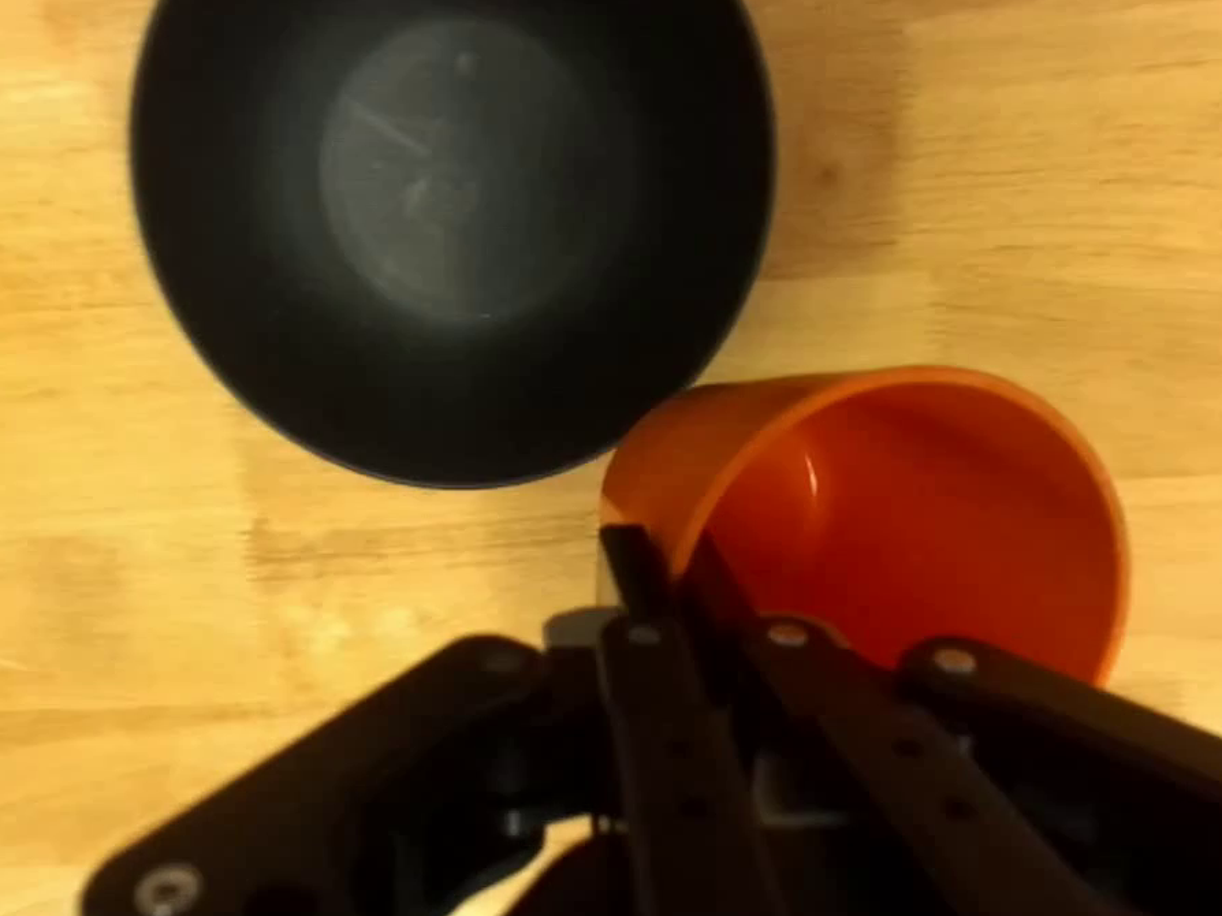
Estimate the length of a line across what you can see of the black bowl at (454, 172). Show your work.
Physical span ~ 16.8 cm
Edge pixels: (146, 239), (764, 239)
Apparent span = 764 - 146 = 618 px
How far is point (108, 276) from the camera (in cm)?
34.4
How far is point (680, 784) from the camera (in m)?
0.092
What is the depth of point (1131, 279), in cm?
33.1
